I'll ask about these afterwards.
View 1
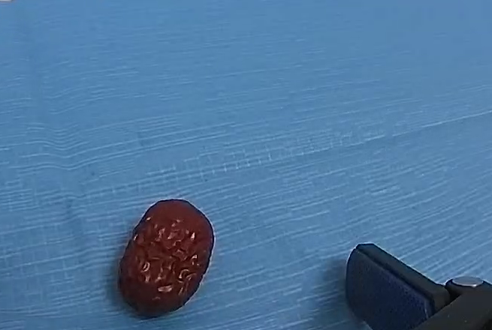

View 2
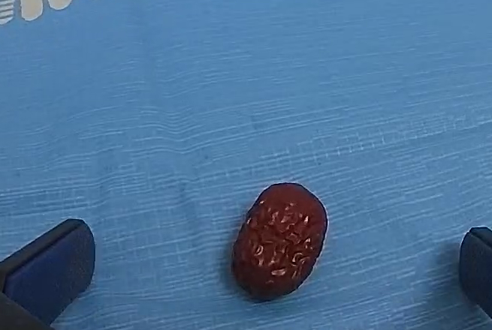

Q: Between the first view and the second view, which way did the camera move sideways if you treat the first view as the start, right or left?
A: Left
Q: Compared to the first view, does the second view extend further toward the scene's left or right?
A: Left
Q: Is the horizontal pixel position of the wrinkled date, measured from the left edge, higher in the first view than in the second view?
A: No
